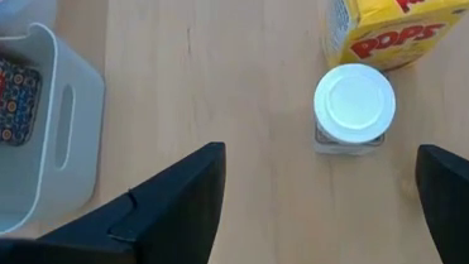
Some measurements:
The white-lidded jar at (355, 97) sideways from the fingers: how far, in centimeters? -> 3 right
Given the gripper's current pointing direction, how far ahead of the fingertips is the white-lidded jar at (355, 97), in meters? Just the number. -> 0.11
